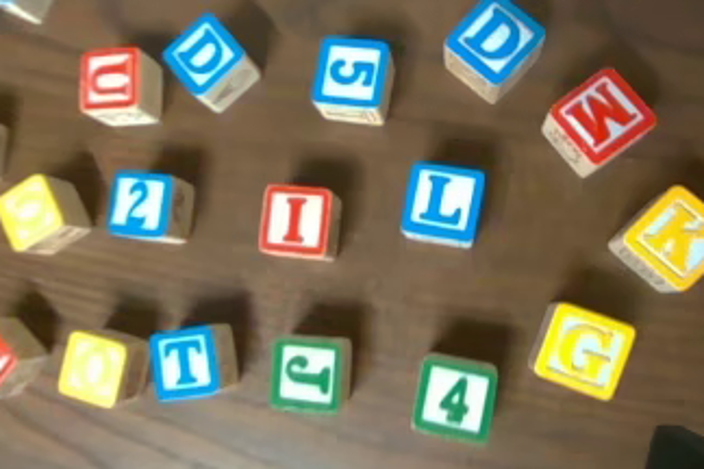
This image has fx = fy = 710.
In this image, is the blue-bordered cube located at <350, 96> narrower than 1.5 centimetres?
nope
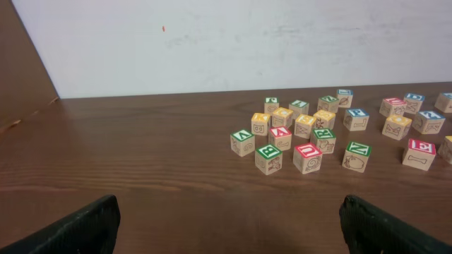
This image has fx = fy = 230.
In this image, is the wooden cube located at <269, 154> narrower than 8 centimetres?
yep
